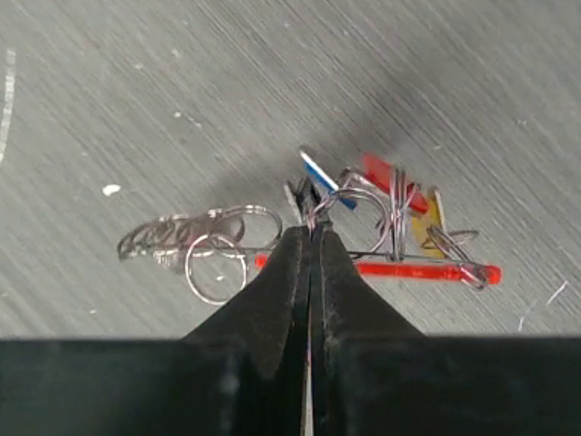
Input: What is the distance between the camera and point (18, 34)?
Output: 33.2 centimeters.
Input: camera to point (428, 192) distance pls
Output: 32.5 centimeters.
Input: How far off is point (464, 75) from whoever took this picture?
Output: 31.4 centimeters.
